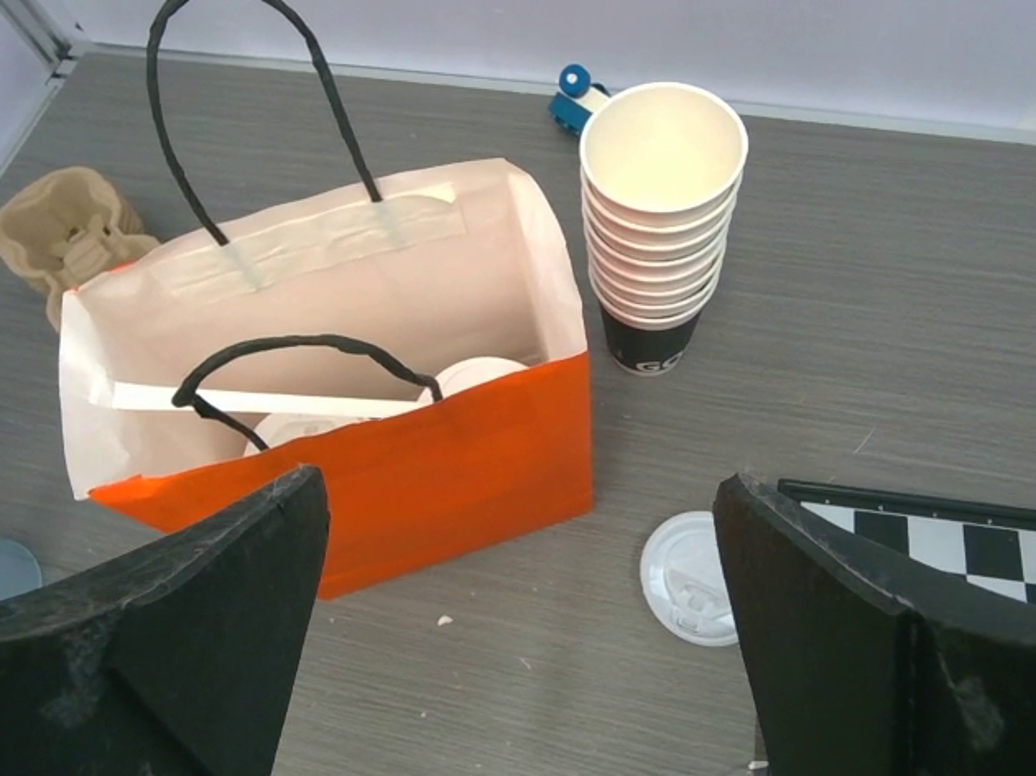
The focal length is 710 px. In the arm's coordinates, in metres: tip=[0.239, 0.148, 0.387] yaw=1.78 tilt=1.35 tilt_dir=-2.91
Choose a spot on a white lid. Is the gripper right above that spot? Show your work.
White lid: pixel (679, 563)
Where the gripper would land: (589, 680)
Gap right in the picture ≈ 0.067 m
Gap up in the picture ≈ 0.075 m
Picture right, in the arm's axes = (cos(yaw), sin(yaw)) = (cos(1.78), sin(1.78)) = (-0.208, 0.978)
Picture up, in the arm's axes = (-sin(yaw), cos(yaw)) = (-0.978, -0.208)
Move = gap right * picture right + gap up * picture up = 0.067 * (-0.208, 0.978) + 0.075 * (-0.978, -0.208) = (-0.087, 0.050) m
Target = tip + move = (0.239, 0.148) + (-0.087, 0.050) = (0.152, 0.198) m
Distance to move = sqrt((-0.087)^2 + 0.050^2) = 0.100 m
Lined up (within 0.02 m)? 0.100 >= 0.02, so no
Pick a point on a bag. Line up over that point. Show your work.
Bag: pixel (413, 262)
Where the gripper would land: (589, 680)
Gap right in the picture ≈ -0.078 m
Gap up in the picture ≈ 0.190 m
Picture right, in the arm's axes = (cos(yaw), sin(yaw)) = (cos(1.78), sin(1.78)) = (-0.208, 0.978)
Picture up, in the arm's axes = (-sin(yaw), cos(yaw)) = (-0.978, -0.208)
Move = gap right * picture right + gap up * picture up = -0.078 * (-0.208, 0.978) + 0.190 * (-0.978, -0.208) = (-0.170, -0.116) m
Target = tip + move = (0.239, 0.148) + (-0.170, -0.116) = (0.069, 0.032) m
Distance to move = sqrt((-0.170)^2 + (-0.116)^2) = 0.206 m
Lined up to begin with (within 0.02 m)? 0.206 >= 0.02, so no
